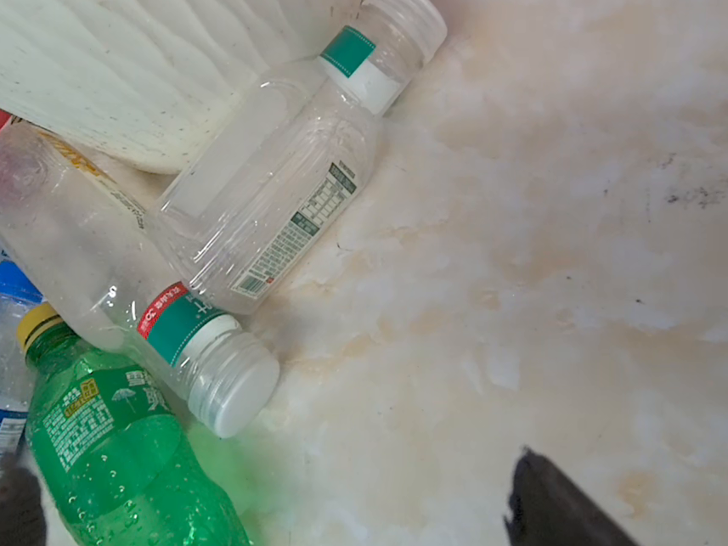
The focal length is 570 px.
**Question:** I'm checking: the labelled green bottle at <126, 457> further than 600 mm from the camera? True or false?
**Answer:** false

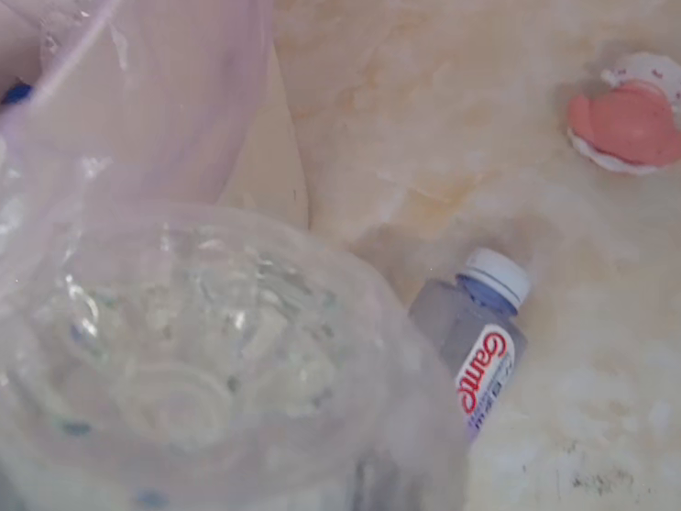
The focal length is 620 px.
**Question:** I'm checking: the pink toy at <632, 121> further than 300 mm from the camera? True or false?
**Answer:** true

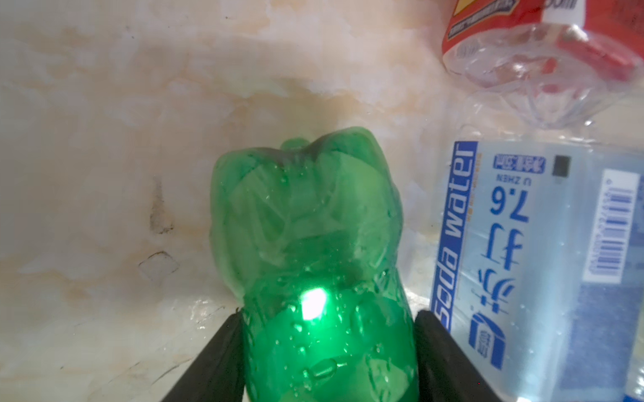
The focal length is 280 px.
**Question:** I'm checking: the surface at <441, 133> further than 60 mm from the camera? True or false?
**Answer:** true

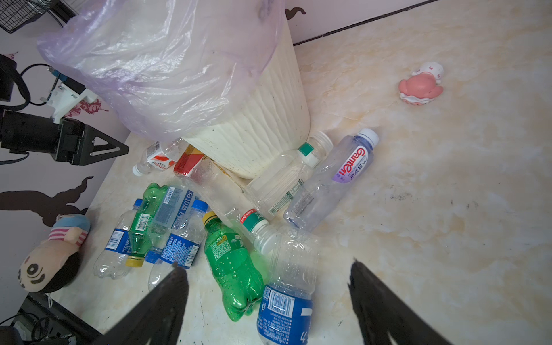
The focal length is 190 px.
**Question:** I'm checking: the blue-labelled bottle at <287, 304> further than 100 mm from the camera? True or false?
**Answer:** true

